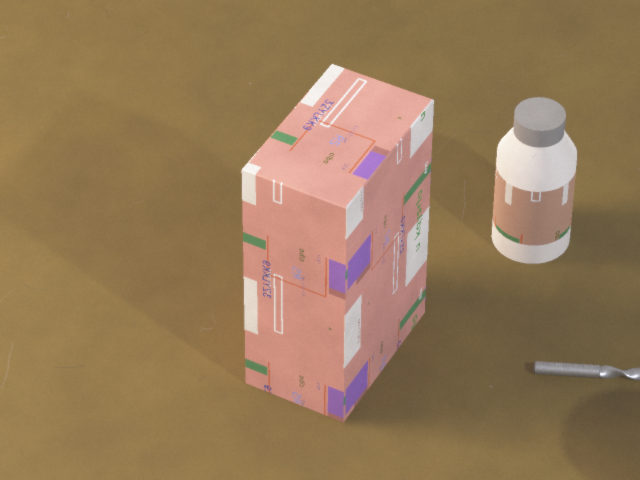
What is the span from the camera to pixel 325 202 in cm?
147.9

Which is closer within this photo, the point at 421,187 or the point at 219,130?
the point at 421,187

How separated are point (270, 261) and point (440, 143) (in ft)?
0.863

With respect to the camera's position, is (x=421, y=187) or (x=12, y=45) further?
(x=12, y=45)

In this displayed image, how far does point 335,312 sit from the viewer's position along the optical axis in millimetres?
1531

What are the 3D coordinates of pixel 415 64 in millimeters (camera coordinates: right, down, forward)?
(62, -114, 1818)

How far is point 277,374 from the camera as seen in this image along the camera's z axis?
5.214 feet

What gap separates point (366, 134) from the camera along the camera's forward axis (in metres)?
1.516

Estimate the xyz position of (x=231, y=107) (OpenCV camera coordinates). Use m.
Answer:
(-0.056, -0.084, 1.786)

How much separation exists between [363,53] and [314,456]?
35.5 cm

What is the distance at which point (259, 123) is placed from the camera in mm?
1775

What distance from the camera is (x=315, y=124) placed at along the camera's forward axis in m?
1.522

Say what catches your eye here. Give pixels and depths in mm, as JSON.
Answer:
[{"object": "bottle", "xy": [534, 184], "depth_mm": 1639}]

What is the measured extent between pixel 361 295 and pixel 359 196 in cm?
7.8

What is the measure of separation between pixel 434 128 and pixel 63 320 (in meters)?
0.282

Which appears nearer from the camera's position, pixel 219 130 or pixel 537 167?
pixel 537 167

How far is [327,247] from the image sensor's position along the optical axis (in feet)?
4.923

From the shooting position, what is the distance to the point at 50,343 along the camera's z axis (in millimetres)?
1632
